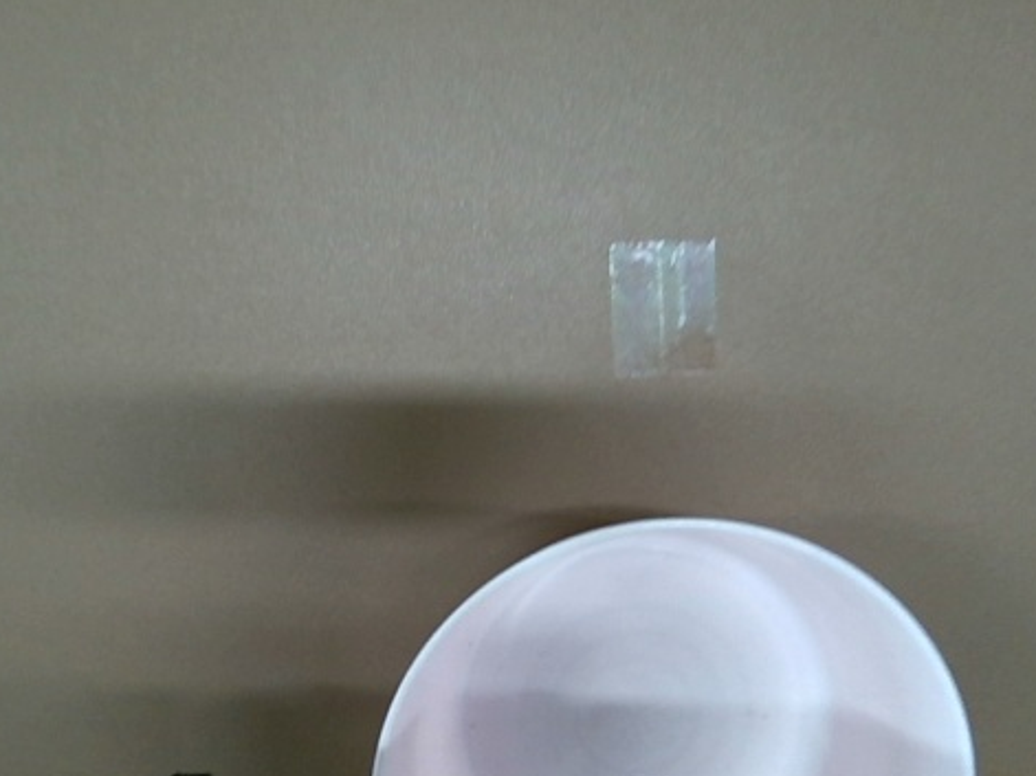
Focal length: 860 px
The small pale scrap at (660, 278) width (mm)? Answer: about 24 millimetres
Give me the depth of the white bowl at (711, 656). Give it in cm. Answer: about 20.7 centimetres
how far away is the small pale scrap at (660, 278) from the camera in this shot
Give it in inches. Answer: about 7.6 inches
